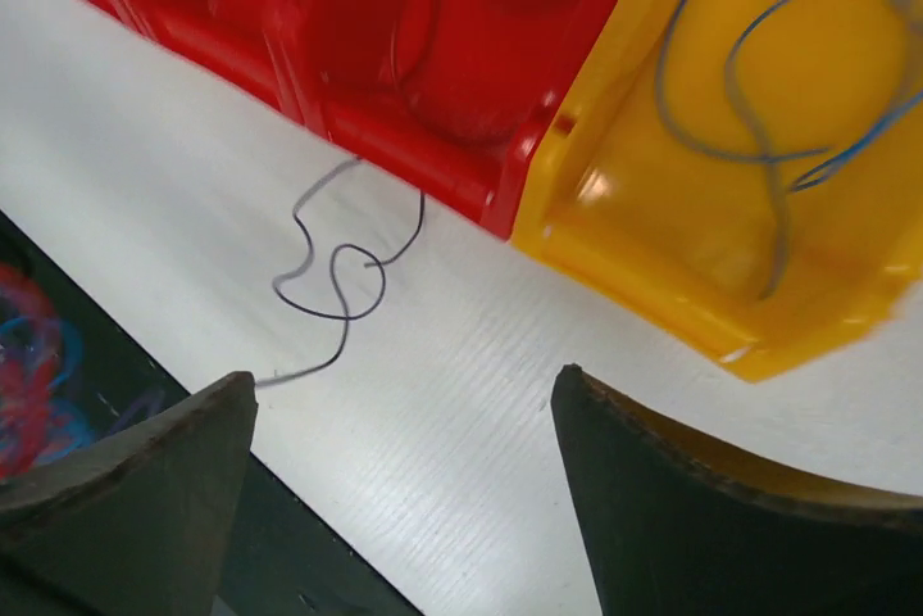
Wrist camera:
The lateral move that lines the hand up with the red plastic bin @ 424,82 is 1.0 centimetres to the right.
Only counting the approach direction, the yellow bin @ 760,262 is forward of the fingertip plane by 8.9 centimetres.
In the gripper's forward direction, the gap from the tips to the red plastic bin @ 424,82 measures 19.2 centimetres.
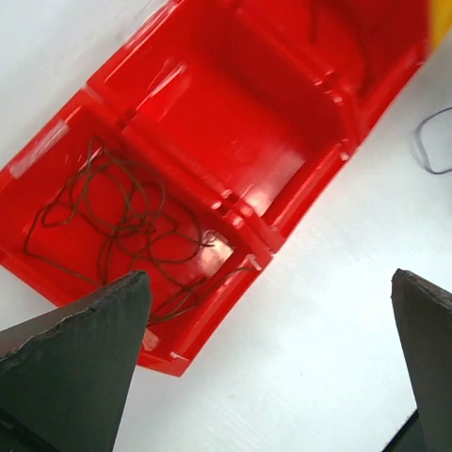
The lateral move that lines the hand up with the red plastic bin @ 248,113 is 2.7 centimetres to the left.
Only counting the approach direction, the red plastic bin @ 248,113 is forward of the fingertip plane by 23.4 centimetres.
